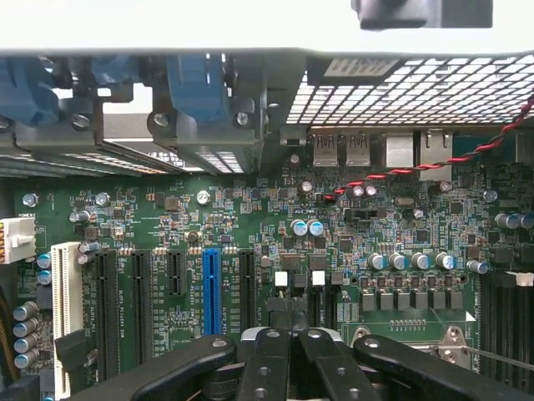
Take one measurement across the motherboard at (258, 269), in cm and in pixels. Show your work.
Real size ≈ 30.2 cm
Edge pixels: (18, 284), (527, 254)
Apparent size = √((527 - 18)² + (284 - 254)²) = 510 px
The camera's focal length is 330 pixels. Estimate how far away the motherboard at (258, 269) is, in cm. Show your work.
Depth = focal length × real size / apparent size = 330 × 30.2 / 510 = 19.5 cm
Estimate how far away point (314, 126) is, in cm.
15.7
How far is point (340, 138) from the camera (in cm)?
17.7
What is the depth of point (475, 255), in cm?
19.5
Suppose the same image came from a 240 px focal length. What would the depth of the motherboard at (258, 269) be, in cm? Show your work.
Depth = focal length × real size / apparent size = 240 × 30.2 / 510 = 14.2 cm
